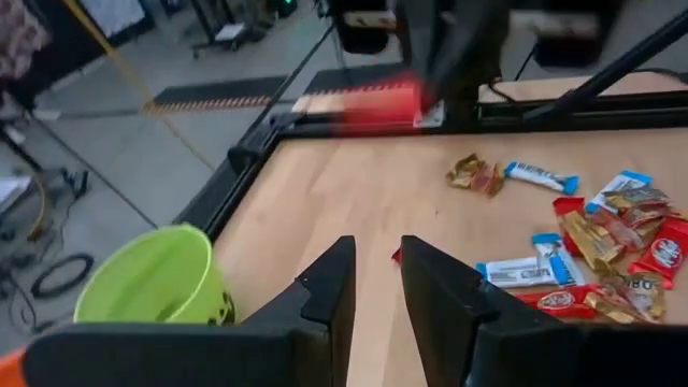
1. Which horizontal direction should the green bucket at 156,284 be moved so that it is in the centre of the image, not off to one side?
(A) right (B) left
(A) right
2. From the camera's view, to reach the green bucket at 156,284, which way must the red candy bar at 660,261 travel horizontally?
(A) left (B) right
(A) left
